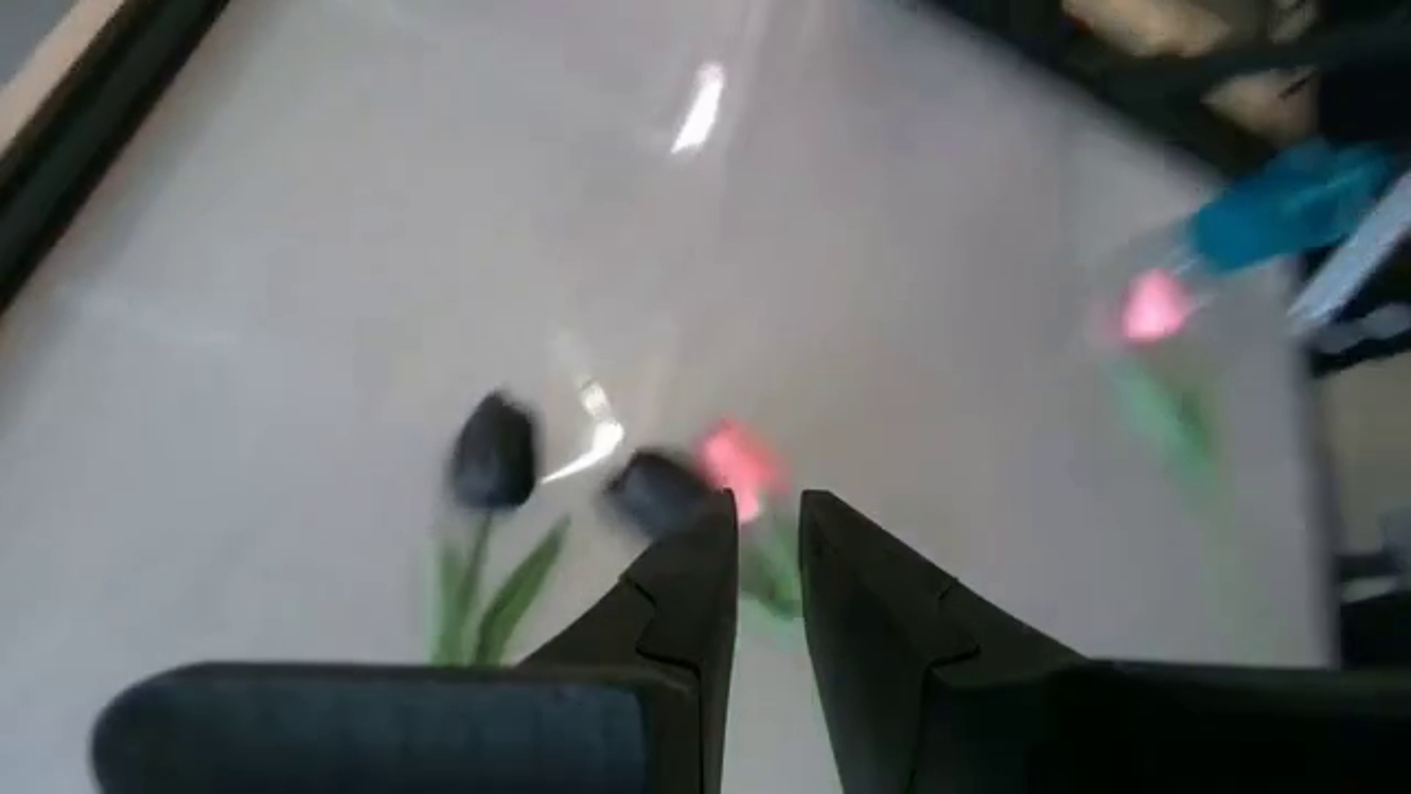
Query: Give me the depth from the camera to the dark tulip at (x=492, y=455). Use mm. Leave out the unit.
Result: 275
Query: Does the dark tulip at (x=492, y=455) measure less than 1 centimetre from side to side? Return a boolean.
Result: False
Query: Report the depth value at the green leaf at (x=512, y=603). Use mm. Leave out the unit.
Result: 290
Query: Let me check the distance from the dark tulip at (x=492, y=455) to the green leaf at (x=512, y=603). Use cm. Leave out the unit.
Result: 6.3
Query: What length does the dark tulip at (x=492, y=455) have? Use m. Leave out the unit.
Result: 0.045
